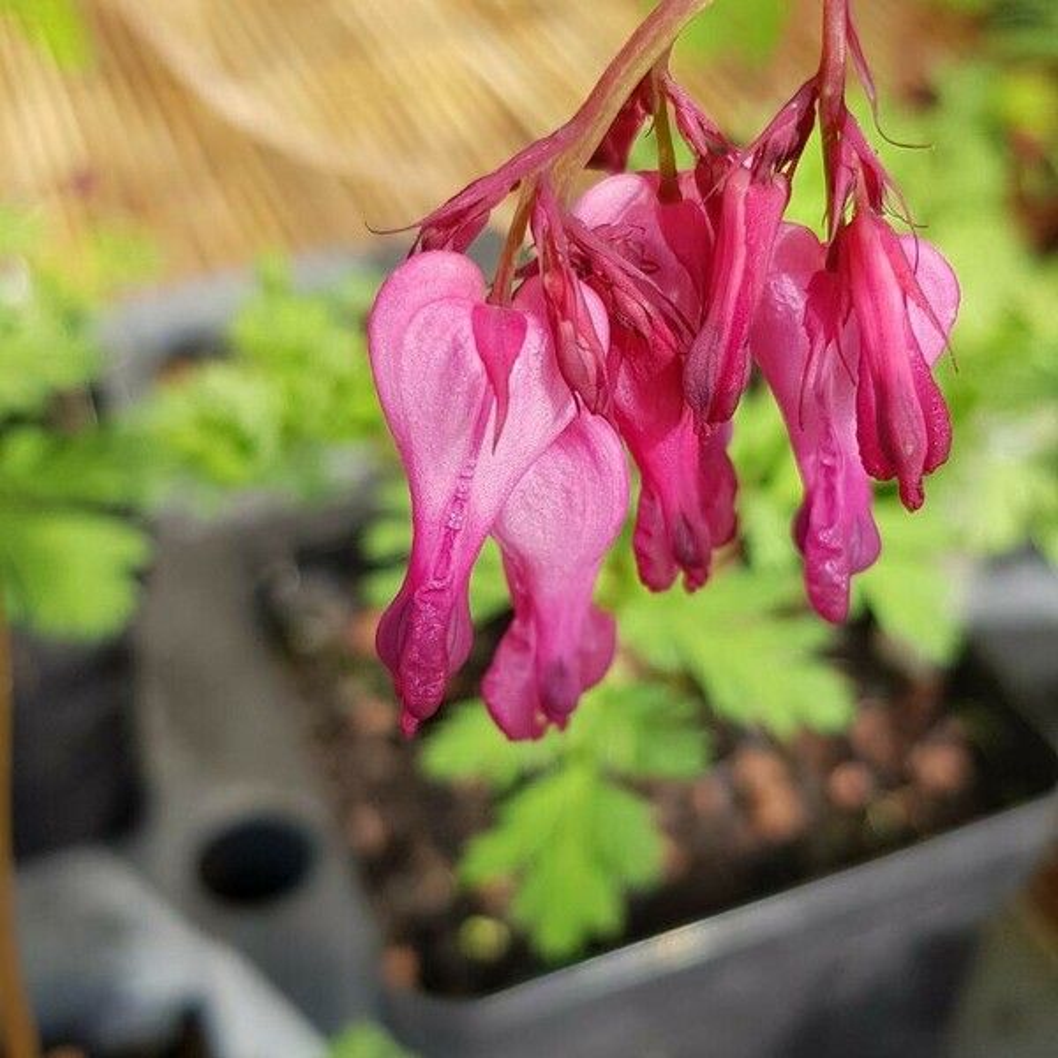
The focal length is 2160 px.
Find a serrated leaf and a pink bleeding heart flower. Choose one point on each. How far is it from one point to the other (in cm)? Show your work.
Serrated leaf: pixel (745, 649), depth ≈ 18.6 cm
Pink bleeding heart flower: pixel (454, 448), depth ≈ 11.4 cm
Gap across the image ≈ 2.7 cm
Depth gap = 18.6 - 11.4 = 7.2 cm
Distance = √(gap across the image² + depth gap²) = √(2.7² + 7.2²) = 7.7 cm
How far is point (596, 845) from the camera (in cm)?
18.5
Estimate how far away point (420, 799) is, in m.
0.219
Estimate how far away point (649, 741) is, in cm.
18.4
